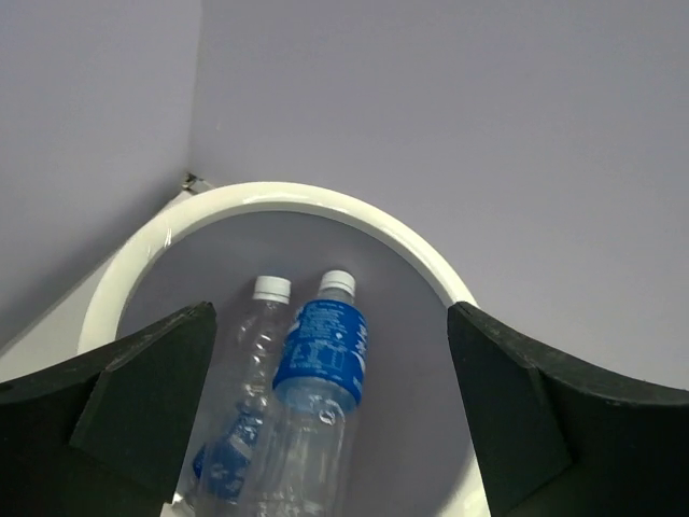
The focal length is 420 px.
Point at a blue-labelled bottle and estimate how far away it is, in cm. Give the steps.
Pixel: (309, 376)
Endpoints: (273, 390), (357, 406)
Span in pixels = √((357 - 273)² + (406 - 390)²) = 86 px
True span ≈ 5.9 cm
Distance = focal length · true span / span in pixels = 420 · 5.9 / 86 = 28.8 cm
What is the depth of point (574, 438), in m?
0.070
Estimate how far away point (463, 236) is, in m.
0.550
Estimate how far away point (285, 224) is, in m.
0.322
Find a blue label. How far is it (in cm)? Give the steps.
Pixel: (326, 345)
Endpoints: (287, 340), (365, 355)
Span in pixels = √((365 - 287)² + (355 - 340)²) = 79 px
True span ≈ 5.9 cm
Distance = focal length · true span / span in pixels = 420 · 5.9 / 79 = 31.4 cm
